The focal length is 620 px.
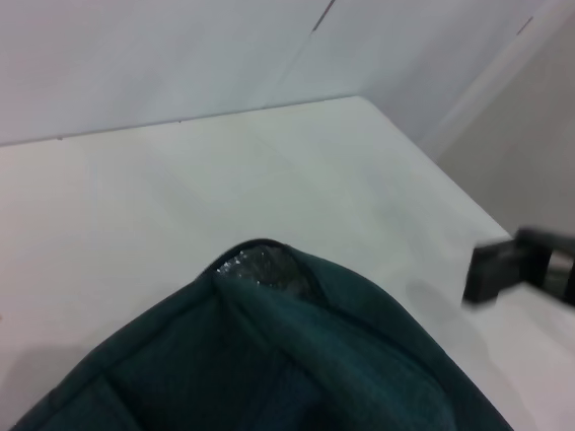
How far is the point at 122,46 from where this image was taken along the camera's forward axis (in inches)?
17.27

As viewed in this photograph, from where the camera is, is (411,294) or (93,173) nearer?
(93,173)

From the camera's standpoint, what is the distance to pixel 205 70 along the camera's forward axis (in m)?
0.54

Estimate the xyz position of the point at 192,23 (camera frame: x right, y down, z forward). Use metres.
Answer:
(-0.073, -0.147, 0.473)

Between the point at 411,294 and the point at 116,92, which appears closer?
the point at 116,92

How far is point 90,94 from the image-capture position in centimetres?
46.2

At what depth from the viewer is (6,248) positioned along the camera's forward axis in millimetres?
386

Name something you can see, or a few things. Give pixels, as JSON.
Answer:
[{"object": "bag", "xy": [286, 376]}]

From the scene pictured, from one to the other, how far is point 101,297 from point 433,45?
25.67 inches

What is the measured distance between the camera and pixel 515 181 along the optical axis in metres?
1.45

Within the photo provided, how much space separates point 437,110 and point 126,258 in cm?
88.3

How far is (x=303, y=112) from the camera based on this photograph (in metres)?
0.74

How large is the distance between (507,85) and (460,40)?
1.671 ft

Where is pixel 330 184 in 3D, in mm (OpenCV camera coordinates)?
(46, -34, 662)

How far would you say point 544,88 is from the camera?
1.37m

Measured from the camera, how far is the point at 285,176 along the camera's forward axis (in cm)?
62.3

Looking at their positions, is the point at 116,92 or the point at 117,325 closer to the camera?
the point at 117,325

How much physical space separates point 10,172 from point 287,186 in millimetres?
267
